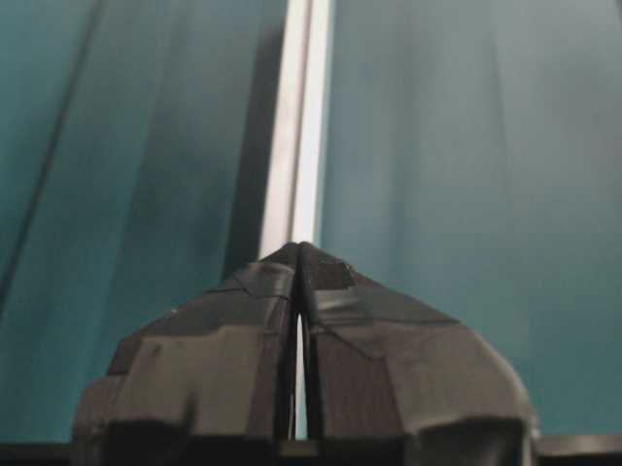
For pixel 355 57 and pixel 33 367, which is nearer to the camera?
pixel 33 367

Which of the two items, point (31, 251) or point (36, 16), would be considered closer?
point (31, 251)

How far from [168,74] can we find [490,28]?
272 millimetres

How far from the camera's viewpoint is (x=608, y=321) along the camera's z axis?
392 mm

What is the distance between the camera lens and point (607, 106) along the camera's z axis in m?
0.489

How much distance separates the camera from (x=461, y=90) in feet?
1.588

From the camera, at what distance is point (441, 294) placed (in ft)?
1.292

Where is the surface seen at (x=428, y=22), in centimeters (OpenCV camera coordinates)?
(10.8, -17.2, 51.6)

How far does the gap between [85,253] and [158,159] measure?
0.082 m

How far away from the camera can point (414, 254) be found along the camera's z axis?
406 millimetres

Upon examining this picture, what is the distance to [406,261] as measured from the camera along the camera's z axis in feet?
1.322

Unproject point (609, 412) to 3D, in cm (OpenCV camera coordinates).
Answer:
(18.4, 10.9, 36.4)

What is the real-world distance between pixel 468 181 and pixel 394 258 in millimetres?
88

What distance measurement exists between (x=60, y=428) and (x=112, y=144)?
0.605ft

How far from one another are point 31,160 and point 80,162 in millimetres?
30

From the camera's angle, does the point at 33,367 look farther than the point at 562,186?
No

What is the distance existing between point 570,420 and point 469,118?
8.98 inches

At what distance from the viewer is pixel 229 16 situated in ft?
1.603

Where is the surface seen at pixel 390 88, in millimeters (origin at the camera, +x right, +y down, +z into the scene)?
(70, -108, 478)

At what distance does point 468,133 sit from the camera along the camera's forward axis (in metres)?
0.463

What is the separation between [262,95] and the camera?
1.489ft
